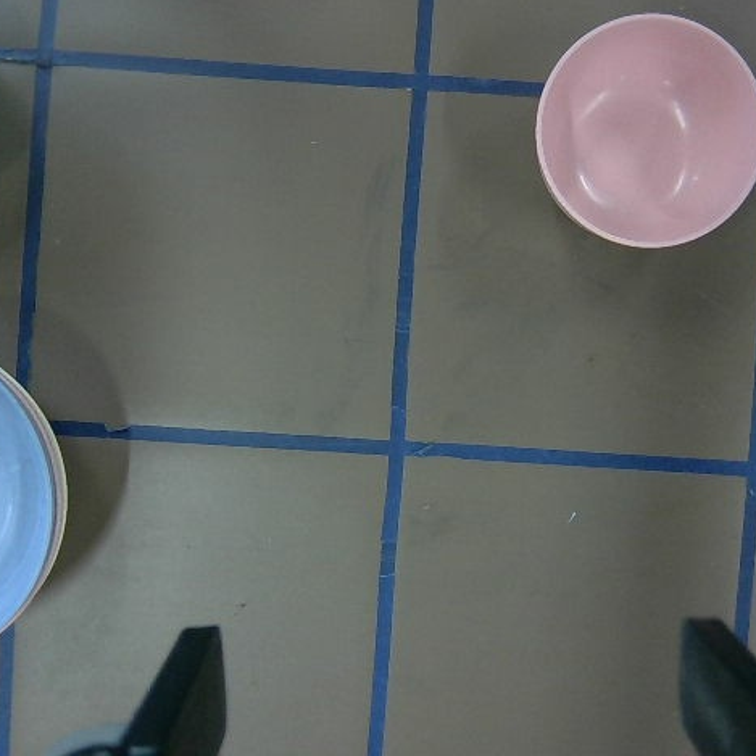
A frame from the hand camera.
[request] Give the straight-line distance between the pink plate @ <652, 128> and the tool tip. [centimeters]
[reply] 41.2 centimetres
